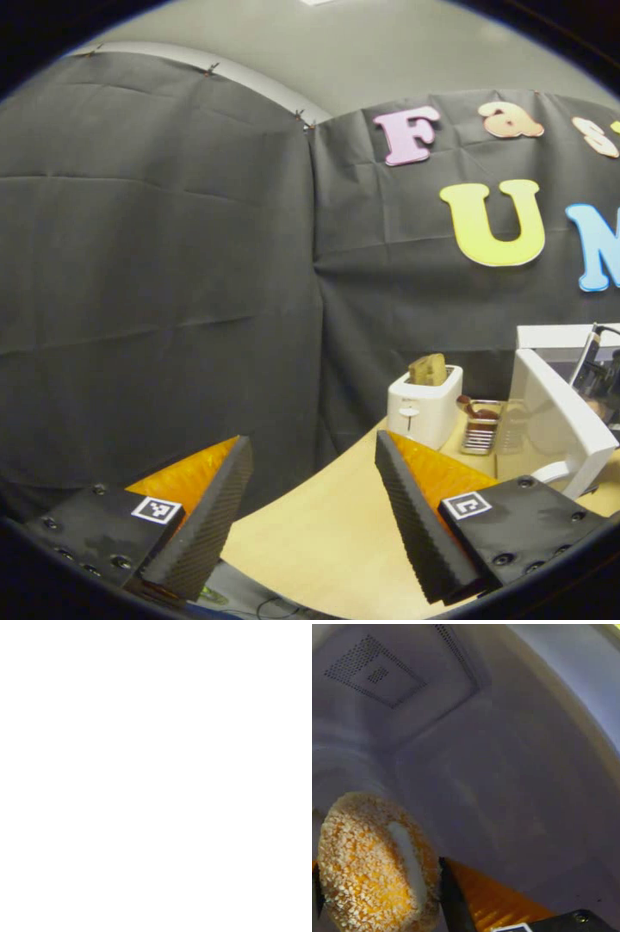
Could you estimate how much farther the crumb-coated doughnut at (376, 886) is from the camera than the microwave oven at (606, 718)? Tell me briefly.
Depth difference is 0.024m.
Could you estimate how much farther point (412, 841) is from the camera than point (377, 910)? Tell me briefly.
Depth difference is 0.022m.
Could you estimate how much farther point (406, 905) is from the camera than point (563, 678)? Tell me briefly.
Depth difference is 0.023m.
is the camera less than 0.2m away from point (481, 895)
yes
Tell me the distance from the viewpoint to point (352, 874). Tell me briefly.
Estimated at 0.104m.
For the log: distance between the crumb-coated doughnut at (376, 886) and point (481, 895)? Tell me briefly.
Approximately 0.045m.
